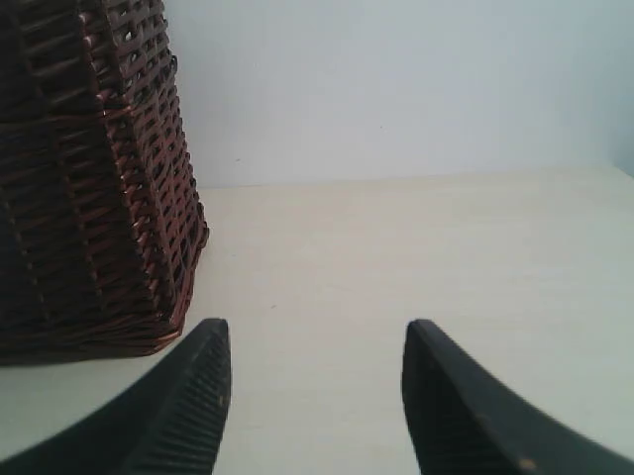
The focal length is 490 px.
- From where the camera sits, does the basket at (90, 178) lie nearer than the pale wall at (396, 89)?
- yes
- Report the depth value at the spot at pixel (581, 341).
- It's 39.9 centimetres away.
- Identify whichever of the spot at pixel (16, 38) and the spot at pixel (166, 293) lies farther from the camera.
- The spot at pixel (166, 293) is more distant.
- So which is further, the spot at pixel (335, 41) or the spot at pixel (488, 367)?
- The farther one is the spot at pixel (335, 41).
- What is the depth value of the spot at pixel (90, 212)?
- About 35.3 centimetres from the camera.
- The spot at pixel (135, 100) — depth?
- 36.1 centimetres from the camera.
